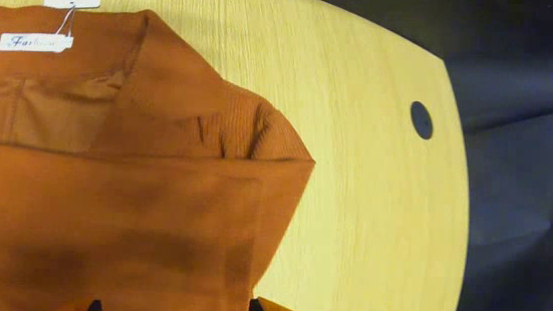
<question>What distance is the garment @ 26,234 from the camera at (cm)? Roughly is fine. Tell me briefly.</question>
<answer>The garment @ 26,234 lies at roughly 16 cm from the camera.</answer>
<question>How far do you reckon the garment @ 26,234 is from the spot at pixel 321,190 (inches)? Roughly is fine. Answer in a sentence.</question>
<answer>A straight line from the garment @ 26,234 to the spot at pixel 321,190 would be 10 in long.</answer>
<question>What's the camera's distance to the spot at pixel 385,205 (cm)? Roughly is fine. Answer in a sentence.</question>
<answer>The spot at pixel 385,205 has a depth from the camera of 33 cm.</answer>
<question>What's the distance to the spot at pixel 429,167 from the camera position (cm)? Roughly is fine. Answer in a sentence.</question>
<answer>Along the camera's viewing axis, the spot at pixel 429,167 is 39 cm out.</answer>
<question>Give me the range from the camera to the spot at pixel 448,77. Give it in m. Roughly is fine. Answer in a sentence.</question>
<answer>Measured from the camera, the spot at pixel 448,77 is 0.48 m away.</answer>
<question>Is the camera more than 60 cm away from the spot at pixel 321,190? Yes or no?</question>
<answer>no</answer>
